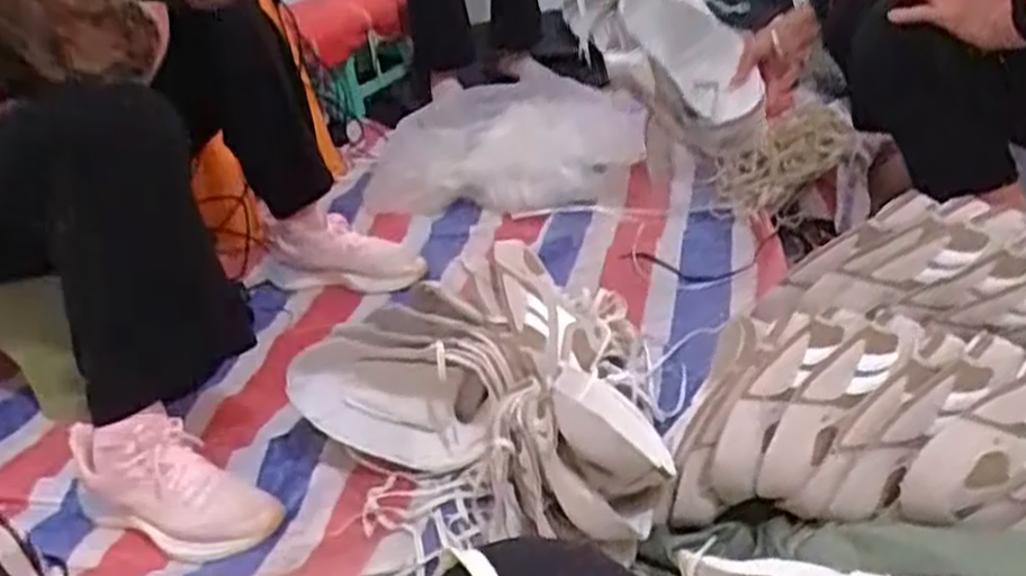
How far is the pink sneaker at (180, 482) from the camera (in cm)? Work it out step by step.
Edges: (76, 423), (235, 553)
Physical span parallel to the image plane ≈ 24.0 cm
Span in pixels = √((235 − 76)² + (553 − 423)²) = 205 px
Focal length ≈ 900 px
Depth = focal length × physical span ÷ span in pixels = 900 × 24.0 ÷ 205 = 105.4 cm
